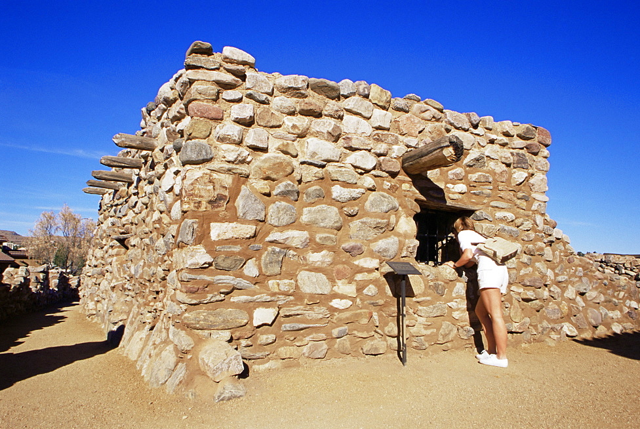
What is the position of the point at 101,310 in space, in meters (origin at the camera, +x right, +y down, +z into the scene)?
(-3.90, 1.72, 6.95)

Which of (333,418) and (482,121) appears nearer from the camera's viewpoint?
(333,418)

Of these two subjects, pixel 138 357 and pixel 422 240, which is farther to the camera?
pixel 422 240

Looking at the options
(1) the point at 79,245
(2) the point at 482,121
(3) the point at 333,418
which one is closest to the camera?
(3) the point at 333,418

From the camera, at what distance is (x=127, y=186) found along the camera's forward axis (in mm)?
6330

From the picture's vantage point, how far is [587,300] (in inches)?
210

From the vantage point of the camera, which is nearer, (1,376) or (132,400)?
(132,400)

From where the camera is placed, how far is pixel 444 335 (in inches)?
165

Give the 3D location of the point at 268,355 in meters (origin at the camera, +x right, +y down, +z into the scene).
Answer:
(-0.45, 1.25, 3.42)

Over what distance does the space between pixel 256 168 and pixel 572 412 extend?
3130mm

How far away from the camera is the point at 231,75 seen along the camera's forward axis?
12.0 ft

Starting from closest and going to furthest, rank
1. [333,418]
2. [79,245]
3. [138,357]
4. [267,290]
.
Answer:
[333,418]
[267,290]
[138,357]
[79,245]

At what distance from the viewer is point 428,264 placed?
184 inches

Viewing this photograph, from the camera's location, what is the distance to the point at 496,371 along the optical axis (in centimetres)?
365

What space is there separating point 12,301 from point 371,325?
8475 millimetres

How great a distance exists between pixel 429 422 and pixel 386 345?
4.34 feet

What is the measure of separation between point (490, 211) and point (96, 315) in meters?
7.21

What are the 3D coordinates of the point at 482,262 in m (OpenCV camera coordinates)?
(1.68, 0.49, 3.97)

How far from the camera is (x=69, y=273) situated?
15.3m

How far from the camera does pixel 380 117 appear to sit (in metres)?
4.26

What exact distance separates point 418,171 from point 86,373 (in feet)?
12.9

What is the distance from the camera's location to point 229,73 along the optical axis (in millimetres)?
3672

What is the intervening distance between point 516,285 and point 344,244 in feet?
8.01
